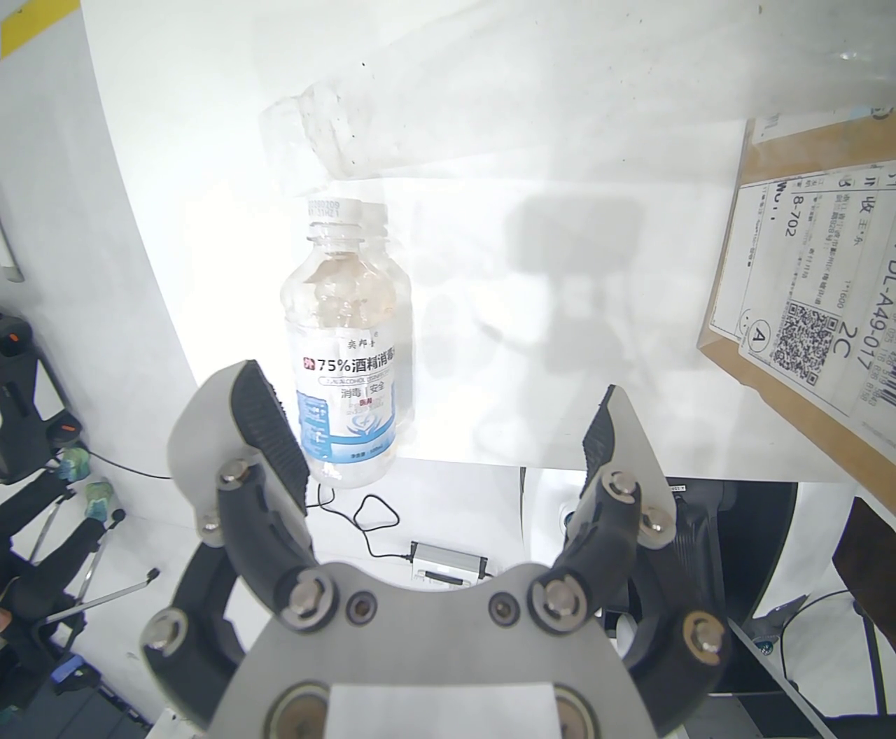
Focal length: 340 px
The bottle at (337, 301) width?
6.0 centimetres
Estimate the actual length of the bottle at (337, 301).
17.7 centimetres
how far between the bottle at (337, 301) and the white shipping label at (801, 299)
20.3 centimetres
